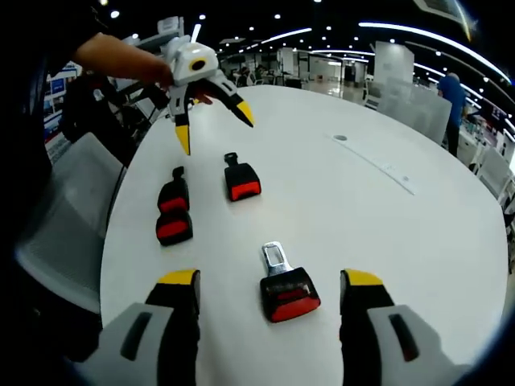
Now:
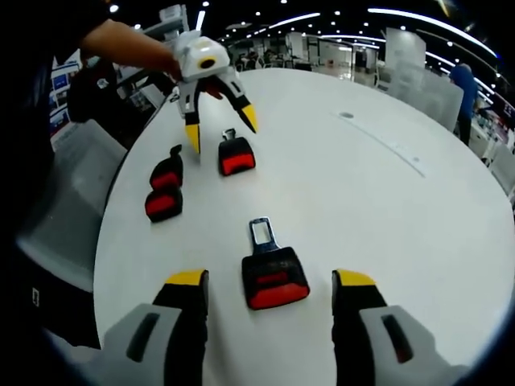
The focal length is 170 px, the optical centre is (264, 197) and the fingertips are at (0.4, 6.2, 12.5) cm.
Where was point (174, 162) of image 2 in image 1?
[179, 186]
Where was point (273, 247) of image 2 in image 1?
[286, 268]
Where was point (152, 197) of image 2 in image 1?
[162, 222]
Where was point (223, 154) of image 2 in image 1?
[230, 181]
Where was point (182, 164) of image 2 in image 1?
[187, 187]
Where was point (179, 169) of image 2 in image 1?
[185, 192]
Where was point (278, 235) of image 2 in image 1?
[288, 256]
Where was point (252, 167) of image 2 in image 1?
[258, 193]
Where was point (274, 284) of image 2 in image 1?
[290, 299]
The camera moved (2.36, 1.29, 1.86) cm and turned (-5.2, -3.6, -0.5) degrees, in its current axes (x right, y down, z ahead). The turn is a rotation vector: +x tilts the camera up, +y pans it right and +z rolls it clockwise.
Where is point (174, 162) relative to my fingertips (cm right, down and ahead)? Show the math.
Same point in image 1: (179, 186)
Lens distortion: too large to triangulate
Depth by eye ≈ 24.1 cm
Right of the camera ≈ -14.4 cm
Down from the camera ≈ -5.5 cm
Offset = (right, down, depth) − fingertips = (-14.4, -5.5, 24.1) − (0.4, 6.2, 12.5) = (-14.8, -11.7, 11.6) cm
Between the fingers? no
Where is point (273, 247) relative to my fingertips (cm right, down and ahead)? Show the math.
Same point in image 1: (286, 268)
Lens distortion: small
Corrected for the turn = (286, 268) rotated by (5.2, 3.6, 0.5) degrees = (296, 251)
Parallax in x = 296 − 273 = 23 px
Pixels from centre = 296 − 264 = 32 px
Depth = (focal length × move right − pixels from centre × move ahead) ÷ parallax = (170 × 2.36 − 32 × 1.86) ÷ 23 = (401.2 − 59.52) ÷ 23 = 341.68 ÷ 23 = 14.9 cm
Right of the camera ≈ 0.9 cm
Down from the camera ≈ 4.5 cm
Offset = (right, down, depth) − fingertips = (0.9, 4.5, 14.9) − (0.4, 6.2, 12.5) = (0.5, -1.7, 2.4) cm
Between the fingers? no
